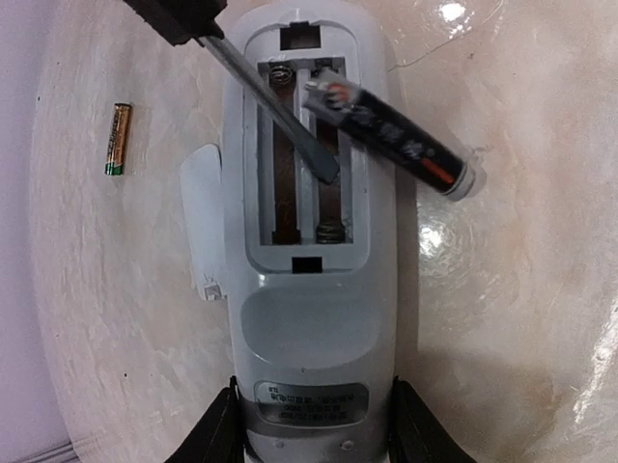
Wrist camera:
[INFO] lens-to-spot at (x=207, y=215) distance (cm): 13.1
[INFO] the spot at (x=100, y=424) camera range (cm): 28.9
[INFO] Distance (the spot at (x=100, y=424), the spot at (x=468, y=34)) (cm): 44.2
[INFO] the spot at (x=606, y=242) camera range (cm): 6.1
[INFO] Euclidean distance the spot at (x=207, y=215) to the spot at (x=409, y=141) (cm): 8.7
